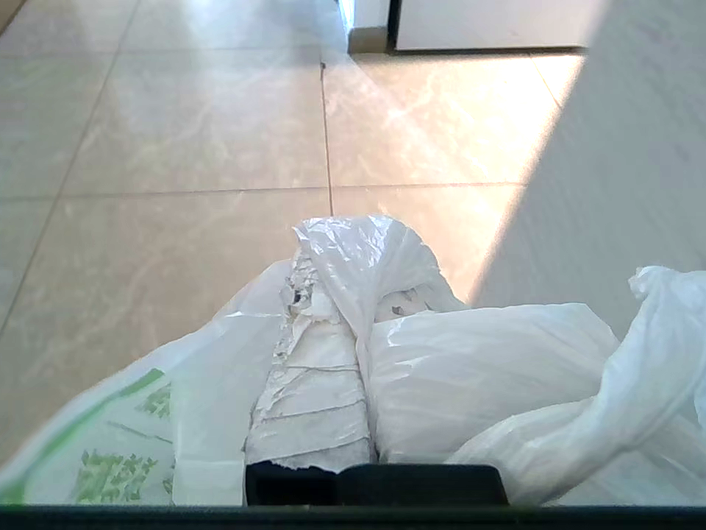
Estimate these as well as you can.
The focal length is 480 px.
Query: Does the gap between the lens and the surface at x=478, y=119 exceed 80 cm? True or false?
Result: True
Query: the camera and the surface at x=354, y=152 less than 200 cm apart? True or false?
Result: True
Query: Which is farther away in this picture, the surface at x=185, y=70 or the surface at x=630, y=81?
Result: surface at x=185, y=70
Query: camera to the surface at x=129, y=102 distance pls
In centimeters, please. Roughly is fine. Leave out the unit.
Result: 120
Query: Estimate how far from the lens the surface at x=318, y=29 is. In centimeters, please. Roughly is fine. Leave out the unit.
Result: 147
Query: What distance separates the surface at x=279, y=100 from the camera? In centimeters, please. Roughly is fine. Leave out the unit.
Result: 123
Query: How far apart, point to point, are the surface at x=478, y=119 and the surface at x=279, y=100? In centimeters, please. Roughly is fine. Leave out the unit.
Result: 51
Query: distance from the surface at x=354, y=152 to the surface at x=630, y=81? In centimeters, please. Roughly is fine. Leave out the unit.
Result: 98
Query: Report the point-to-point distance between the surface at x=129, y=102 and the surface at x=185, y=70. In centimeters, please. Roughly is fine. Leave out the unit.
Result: 20
